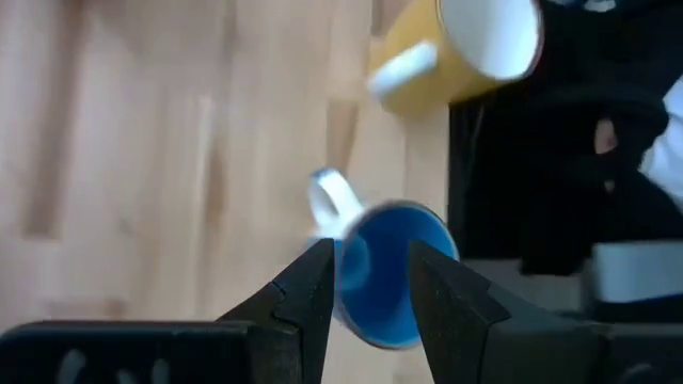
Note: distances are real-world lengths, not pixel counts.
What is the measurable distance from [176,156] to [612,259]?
0.669 m

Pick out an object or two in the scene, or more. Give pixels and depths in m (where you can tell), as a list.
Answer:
- yellow mug (454,53): 0.217 m
- blue mug (390,271)

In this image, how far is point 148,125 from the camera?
0.247 m

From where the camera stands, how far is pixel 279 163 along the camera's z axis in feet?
0.929

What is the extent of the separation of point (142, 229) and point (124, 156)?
5.3 cm

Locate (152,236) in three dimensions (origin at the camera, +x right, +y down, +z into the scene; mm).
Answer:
(-136, 29, 244)

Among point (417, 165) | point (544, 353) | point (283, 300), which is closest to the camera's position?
point (544, 353)

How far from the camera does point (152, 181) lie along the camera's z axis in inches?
9.70

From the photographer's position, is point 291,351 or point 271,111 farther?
point 271,111

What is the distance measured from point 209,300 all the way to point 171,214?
0.069 metres

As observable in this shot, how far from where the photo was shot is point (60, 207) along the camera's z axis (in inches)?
8.83

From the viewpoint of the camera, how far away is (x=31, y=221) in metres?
0.218

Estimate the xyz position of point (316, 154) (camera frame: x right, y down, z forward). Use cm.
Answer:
(-2.3, -3.5, 29.6)

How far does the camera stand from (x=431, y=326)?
3.29 inches

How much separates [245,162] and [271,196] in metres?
0.034

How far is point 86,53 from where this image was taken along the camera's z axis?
23.5 cm

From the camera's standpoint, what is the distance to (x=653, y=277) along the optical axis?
570mm

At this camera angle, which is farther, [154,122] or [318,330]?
[154,122]
